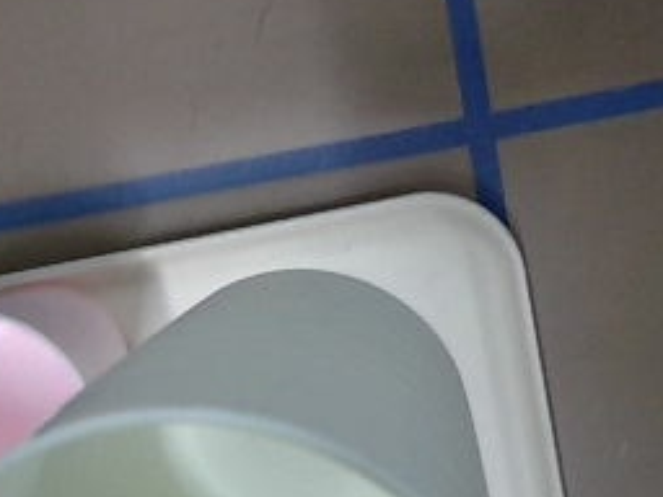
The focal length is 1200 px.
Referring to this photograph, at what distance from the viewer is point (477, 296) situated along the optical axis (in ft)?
1.42

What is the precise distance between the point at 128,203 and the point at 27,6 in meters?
0.08

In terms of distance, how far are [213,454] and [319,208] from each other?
0.725 feet

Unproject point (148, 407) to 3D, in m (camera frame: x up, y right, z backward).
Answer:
(-0.019, -0.022, -0.146)

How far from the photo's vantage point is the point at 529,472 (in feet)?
1.45

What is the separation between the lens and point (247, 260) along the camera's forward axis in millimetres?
435

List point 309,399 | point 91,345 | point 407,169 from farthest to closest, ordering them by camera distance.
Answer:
point 407,169 → point 91,345 → point 309,399

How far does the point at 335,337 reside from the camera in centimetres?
18.0

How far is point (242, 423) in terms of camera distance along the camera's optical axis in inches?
5.64

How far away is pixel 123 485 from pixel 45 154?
24.8 cm

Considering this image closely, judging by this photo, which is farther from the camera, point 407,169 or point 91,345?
point 407,169

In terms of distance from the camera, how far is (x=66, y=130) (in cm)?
43.4

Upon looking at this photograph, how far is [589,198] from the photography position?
16.75 inches

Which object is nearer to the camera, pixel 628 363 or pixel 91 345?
pixel 91 345

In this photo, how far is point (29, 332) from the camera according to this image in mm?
368

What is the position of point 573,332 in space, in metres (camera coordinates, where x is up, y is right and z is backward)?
(-0.031, 0.089, -0.435)

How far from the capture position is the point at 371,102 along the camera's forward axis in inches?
16.72

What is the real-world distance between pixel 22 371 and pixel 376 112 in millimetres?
155

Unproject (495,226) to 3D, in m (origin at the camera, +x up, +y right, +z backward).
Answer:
(0.008, 0.058, -0.420)

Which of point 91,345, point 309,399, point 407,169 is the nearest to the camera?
point 309,399

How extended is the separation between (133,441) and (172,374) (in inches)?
2.21

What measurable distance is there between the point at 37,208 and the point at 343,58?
12.2cm

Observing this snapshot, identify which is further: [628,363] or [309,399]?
[628,363]
